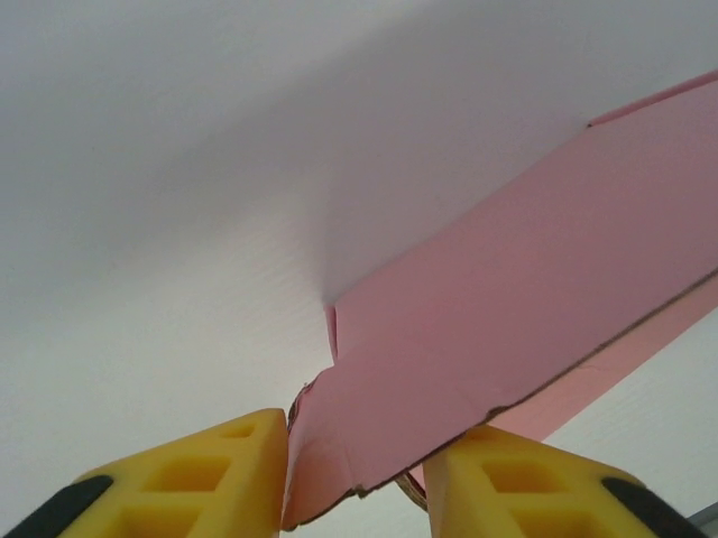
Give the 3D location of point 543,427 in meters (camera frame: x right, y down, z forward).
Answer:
(0.094, 0.079, 0.218)

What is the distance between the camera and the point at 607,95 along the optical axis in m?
0.208

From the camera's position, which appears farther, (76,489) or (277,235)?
(277,235)

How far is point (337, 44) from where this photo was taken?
19.1 cm

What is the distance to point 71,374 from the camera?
0.199 metres

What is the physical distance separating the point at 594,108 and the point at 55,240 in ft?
0.833

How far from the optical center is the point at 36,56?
0.179 m

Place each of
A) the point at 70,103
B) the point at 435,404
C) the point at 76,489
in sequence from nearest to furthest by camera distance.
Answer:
the point at 76,489
the point at 435,404
the point at 70,103

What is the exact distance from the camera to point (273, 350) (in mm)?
207

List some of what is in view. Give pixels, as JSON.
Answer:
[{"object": "box", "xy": [505, 304]}]

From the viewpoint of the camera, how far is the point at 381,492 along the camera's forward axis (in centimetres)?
21.5

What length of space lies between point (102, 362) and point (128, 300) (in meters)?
0.031

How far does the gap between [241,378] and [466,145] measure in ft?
0.496

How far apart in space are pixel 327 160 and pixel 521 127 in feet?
0.304

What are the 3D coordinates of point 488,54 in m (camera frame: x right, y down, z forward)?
(0.061, -0.098, 0.199)

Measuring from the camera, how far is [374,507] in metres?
0.214

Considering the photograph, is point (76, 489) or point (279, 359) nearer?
point (76, 489)

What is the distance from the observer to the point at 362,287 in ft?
0.662
